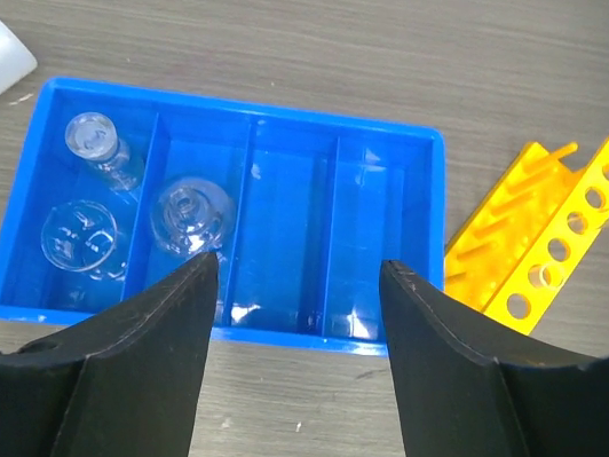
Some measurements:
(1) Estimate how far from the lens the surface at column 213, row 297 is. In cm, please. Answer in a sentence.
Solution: The surface at column 213, row 297 appears at a camera distance of 14.6 cm.
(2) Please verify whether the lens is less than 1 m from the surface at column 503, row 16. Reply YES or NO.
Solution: YES.
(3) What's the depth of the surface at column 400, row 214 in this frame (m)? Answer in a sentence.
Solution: Relative to the camera, the surface at column 400, row 214 sits at a depth of 0.462 m.
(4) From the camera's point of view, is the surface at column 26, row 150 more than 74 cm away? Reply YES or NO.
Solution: NO.
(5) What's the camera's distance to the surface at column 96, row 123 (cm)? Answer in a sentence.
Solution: Looking through the camera, the surface at column 96, row 123 is about 35.4 cm away.
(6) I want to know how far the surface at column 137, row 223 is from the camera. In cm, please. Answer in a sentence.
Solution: In this image, the depth of the surface at column 137, row 223 is roughly 37.8 cm.
